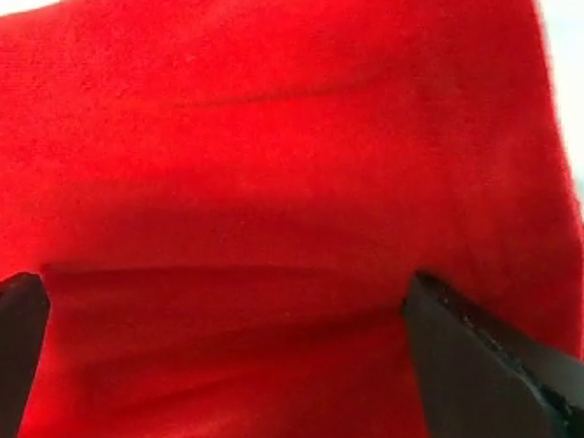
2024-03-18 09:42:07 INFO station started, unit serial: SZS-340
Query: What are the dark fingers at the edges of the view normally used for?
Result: They are used for gripping and picking up objects.
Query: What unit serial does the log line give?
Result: The unit serial is SZS-340.
Query: How far must the end effector move forward until its tips are level with the point at pixel (220, 225)?
Result: 0.3 inches.
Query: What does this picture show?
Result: A close-up of a red cloth on a white surface, with the dark tips of a gripper at the lower left and lower right.
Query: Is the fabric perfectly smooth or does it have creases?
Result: It has creases running across it.
